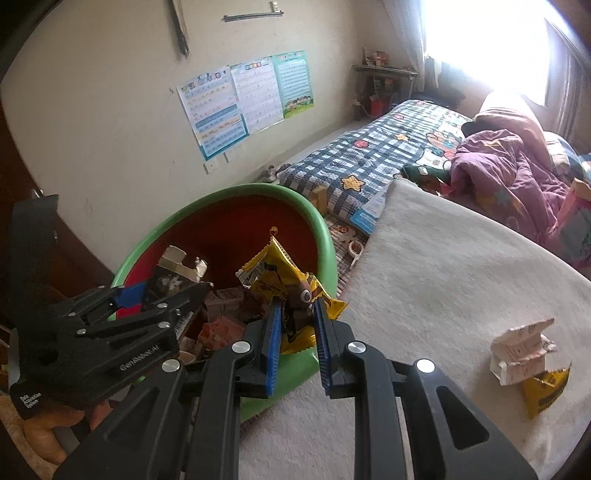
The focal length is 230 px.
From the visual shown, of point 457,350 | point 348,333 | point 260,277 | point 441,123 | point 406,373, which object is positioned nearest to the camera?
point 406,373

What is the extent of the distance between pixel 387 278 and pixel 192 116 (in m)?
1.457

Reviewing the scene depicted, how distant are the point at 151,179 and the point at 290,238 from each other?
133.0 cm

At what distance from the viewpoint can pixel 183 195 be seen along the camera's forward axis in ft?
4.540

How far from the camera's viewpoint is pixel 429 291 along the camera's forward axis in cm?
19.6

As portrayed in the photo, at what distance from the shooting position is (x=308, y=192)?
0.866m

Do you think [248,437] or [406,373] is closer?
[406,373]

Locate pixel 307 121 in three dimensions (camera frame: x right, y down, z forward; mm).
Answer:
(110, -1190, 1886)

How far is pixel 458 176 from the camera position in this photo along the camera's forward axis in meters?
0.647

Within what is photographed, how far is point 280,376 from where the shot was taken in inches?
5.16

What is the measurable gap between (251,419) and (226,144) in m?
1.626

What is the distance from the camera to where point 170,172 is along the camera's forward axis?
1228 millimetres

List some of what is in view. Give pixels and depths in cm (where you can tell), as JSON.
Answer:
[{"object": "blanket", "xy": [443, 266], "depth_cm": 20.9}, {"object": "basin", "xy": [321, 229], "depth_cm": 18.7}, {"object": "crushed white carton", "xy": [521, 347]}, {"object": "pack", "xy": [177, 270], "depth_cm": 17.6}, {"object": "yellow wrapper", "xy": [547, 388]}]

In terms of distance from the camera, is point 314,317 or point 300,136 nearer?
point 314,317

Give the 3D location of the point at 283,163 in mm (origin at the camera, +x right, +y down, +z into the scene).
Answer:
(-107, -767, 1935)

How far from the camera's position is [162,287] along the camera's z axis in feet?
0.559

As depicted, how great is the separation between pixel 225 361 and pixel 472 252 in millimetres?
278

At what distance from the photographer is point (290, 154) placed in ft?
6.409
